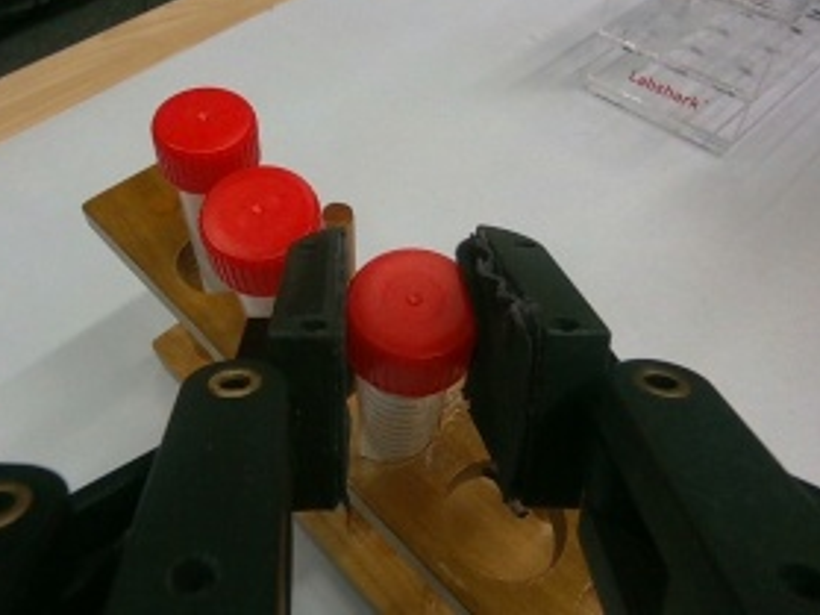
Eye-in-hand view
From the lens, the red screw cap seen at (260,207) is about four inches away.
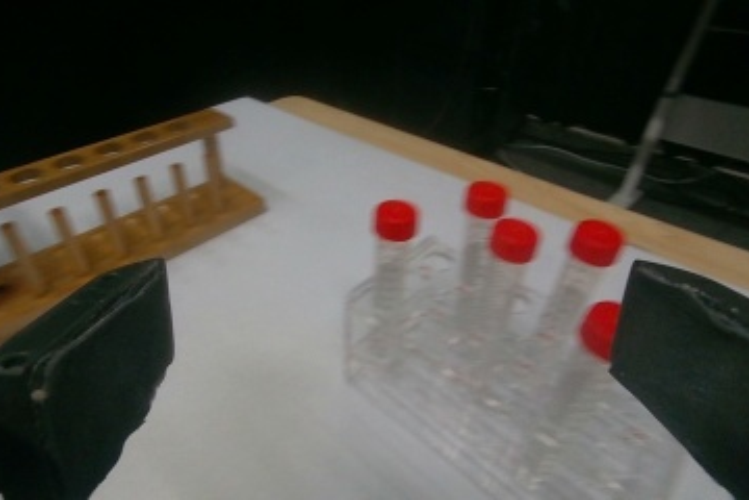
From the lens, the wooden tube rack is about thirteen inches away.
